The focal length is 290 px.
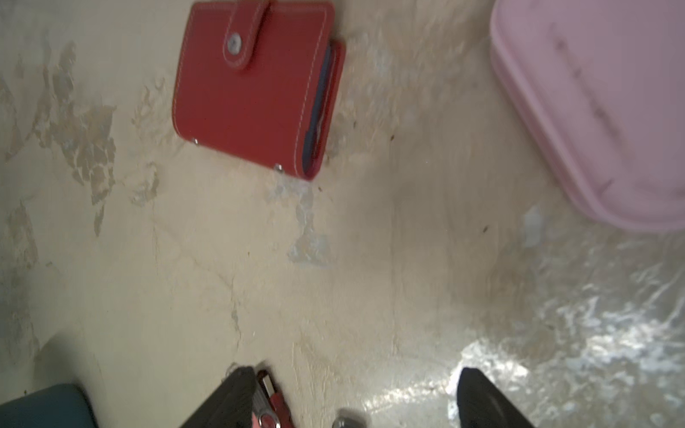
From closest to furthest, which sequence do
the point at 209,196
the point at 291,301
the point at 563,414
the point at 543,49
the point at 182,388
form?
the point at 543,49 < the point at 563,414 < the point at 291,301 < the point at 209,196 < the point at 182,388

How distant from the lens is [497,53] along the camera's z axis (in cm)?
10.0

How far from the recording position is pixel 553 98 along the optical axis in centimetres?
8.8

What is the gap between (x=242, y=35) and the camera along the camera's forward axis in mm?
159

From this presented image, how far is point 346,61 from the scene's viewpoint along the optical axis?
154 mm

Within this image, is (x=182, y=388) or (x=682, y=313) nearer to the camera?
(x=682, y=313)

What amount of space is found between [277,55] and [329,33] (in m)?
0.030

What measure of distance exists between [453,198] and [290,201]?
0.094 metres

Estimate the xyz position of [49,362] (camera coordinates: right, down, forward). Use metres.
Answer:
(-0.370, 0.175, 0.379)

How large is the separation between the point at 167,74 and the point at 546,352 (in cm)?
28.8

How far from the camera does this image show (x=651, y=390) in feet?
0.331

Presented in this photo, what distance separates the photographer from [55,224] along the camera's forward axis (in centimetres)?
34.3

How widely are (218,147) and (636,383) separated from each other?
0.226 meters

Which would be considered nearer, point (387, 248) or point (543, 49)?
point (543, 49)

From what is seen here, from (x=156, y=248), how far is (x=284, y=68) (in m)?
0.186

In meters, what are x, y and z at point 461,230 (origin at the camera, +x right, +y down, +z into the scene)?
(0.055, 0.007, 0.131)

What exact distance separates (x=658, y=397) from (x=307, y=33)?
20.4 cm

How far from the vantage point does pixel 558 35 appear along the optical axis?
8.6 centimetres

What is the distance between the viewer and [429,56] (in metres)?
0.133

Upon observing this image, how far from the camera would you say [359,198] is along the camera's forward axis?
0.155 m

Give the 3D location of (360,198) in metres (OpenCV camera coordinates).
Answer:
(0.010, -0.008, 0.154)

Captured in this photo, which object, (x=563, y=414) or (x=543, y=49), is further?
(x=563, y=414)

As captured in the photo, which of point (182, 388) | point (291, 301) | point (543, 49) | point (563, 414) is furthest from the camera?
point (182, 388)
